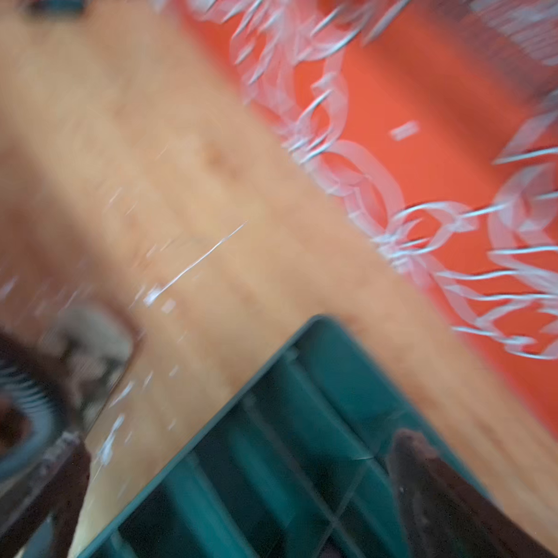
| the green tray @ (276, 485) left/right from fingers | right: 3.8 centimeters |
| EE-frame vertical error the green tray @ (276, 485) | down: 22.7 centimeters |
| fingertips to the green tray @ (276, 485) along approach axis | 12.3 centimeters |
